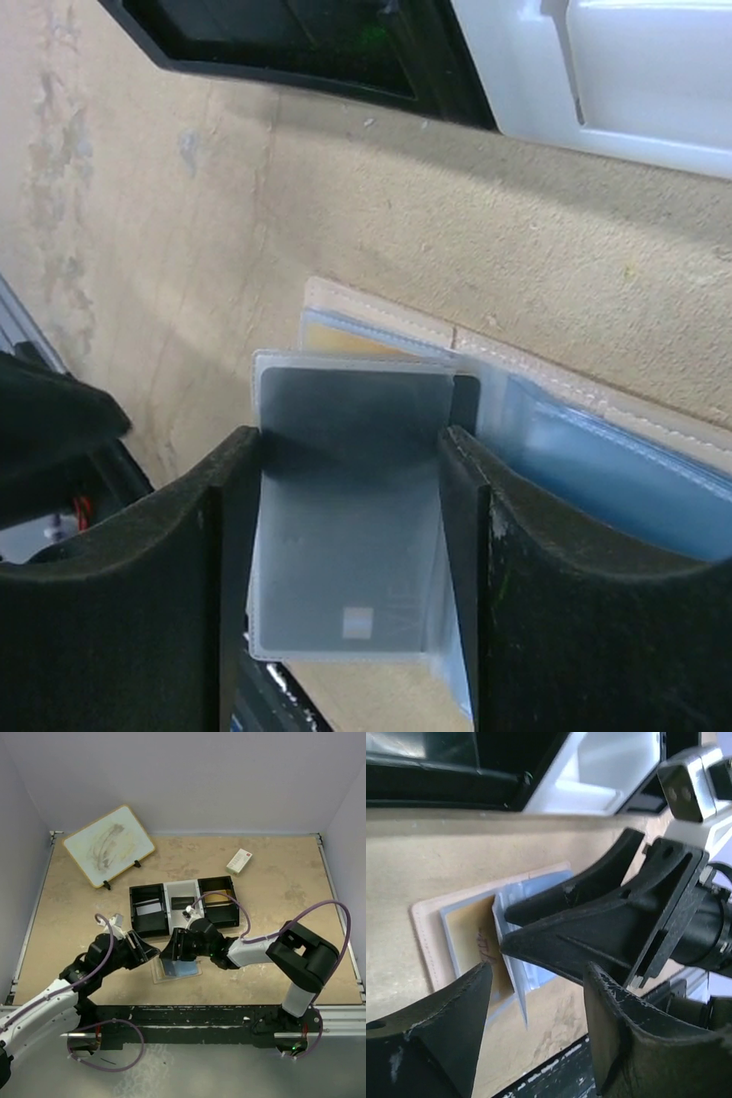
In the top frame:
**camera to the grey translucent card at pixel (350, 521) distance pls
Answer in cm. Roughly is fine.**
16 centimeters

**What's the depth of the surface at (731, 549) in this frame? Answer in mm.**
114 millimeters

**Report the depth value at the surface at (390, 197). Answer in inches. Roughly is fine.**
6 inches

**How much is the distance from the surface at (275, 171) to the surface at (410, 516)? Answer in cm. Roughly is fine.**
12 centimeters

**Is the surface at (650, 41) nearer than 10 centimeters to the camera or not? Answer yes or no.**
yes

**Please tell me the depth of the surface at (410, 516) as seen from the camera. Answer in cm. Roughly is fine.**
16 centimeters

